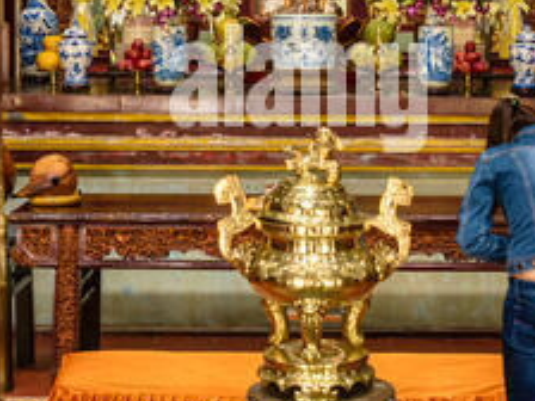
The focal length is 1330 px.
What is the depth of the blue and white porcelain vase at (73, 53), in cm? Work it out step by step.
Endpoints: (75, 23), (75, 90)
Physical size ≈ 29.6 cm
Apparent size = 90 − 23 = 67 px
Depth = focal length × physical size ÷ apparent size = 1330 × 29.6 ÷ 67 = 587.6 cm
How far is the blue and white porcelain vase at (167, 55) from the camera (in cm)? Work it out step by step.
Endpoints: (168, 25), (170, 86)
Physical size ≈ 27.1 cm
Apparent size = √((170 − 168)² + (86 − 25)²) = 61 px
Depth = focal length × physical size ÷ apparent size = 1330 × 27.1 ÷ 61 = 590.9 cm
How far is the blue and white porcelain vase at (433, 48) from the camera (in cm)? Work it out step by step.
Endpoints: (434, 15), (439, 89)
Physical size ≈ 33.0 cm
Apparent size = √((439 − 434)² + (89 − 15)²) = 74 px
Depth = focal length × physical size ÷ apparent size = 1330 × 33.0 ÷ 74 = 593.1 cm
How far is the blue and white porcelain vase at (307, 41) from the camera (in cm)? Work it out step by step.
Endpoints: (271, 36), (335, 36)
Physical size ≈ 28.9 cm
Apparent size = 335 − 271 = 64 px
Depth = focal length × physical size ÷ apparent size = 1330 × 28.9 ÷ 64 = 600.6 cm
